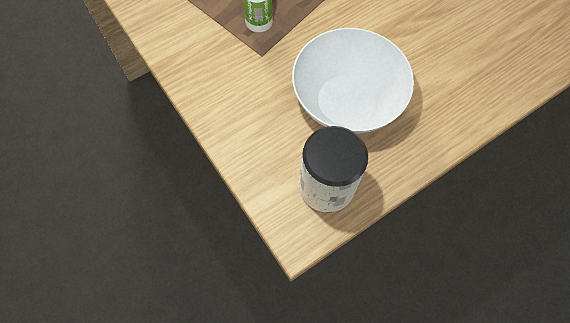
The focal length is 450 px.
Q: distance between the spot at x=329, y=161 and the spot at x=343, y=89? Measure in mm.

About 195 millimeters.

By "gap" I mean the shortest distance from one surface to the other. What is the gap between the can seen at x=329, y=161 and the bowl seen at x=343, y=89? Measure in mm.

About 19 millimeters.

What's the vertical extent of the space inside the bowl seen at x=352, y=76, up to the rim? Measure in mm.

About 60 millimeters.

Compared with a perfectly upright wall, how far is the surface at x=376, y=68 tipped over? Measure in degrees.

About 37 degrees.

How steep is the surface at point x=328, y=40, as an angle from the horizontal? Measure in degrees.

About 68 degrees.

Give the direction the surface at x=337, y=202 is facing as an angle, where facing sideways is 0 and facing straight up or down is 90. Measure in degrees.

About 0 degrees.

